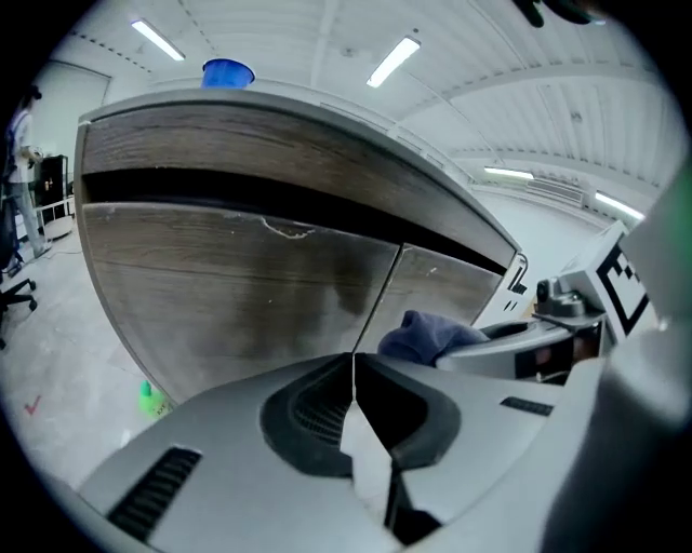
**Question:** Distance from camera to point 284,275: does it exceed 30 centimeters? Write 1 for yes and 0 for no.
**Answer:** 0

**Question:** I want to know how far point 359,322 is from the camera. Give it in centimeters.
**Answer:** 23 centimeters.

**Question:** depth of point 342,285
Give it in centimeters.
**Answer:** Close to 19 centimeters.

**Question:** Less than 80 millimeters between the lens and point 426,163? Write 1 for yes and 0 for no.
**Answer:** 0

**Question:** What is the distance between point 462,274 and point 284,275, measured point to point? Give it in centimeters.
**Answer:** I get 29 centimeters.

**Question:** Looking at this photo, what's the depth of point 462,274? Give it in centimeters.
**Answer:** Point 462,274 sits about 26 centimeters away.

